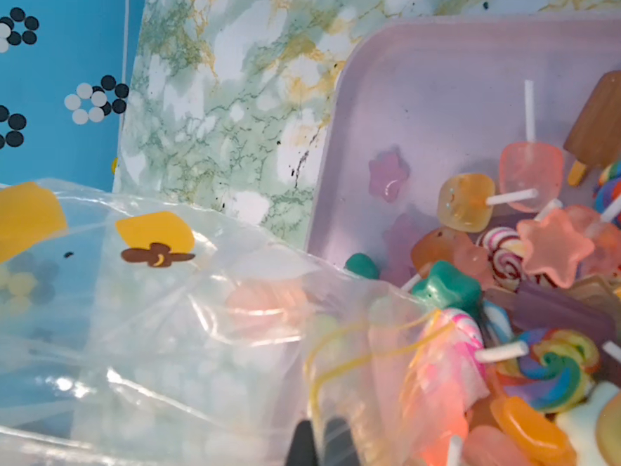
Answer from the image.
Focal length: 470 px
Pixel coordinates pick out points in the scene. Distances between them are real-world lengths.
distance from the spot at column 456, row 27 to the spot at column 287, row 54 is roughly 12 cm
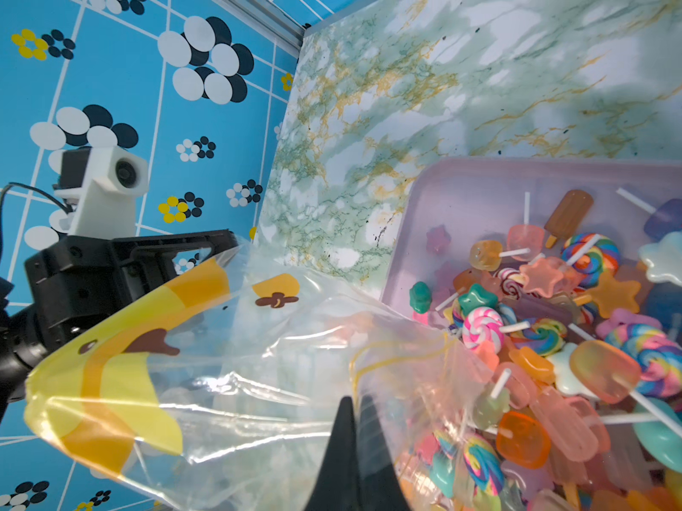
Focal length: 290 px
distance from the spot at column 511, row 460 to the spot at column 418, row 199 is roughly 19 cm
